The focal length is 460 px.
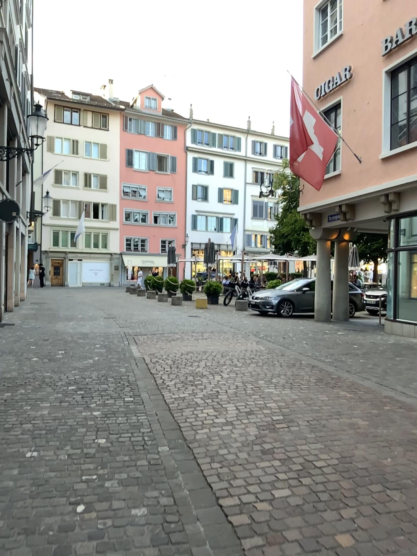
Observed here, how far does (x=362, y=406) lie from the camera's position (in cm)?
484

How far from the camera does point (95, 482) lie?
3.11 metres

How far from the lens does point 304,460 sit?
3461mm

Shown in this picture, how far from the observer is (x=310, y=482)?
309 cm

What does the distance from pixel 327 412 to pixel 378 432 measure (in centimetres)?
61

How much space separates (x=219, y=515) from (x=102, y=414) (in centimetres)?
212

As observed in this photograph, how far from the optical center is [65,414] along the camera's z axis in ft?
14.5

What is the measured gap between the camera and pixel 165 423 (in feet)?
14.3

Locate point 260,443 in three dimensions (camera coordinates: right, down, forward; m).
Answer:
(0.44, 1.41, 3.83)

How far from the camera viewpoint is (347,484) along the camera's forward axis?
3057 mm

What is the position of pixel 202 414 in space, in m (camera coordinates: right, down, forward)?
(-0.06, 1.41, 4.57)

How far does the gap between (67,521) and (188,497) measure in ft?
2.43

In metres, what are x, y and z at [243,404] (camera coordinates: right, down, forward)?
(0.37, 1.39, 4.88)

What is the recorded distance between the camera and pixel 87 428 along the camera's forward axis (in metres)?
4.16

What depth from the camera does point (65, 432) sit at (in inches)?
158
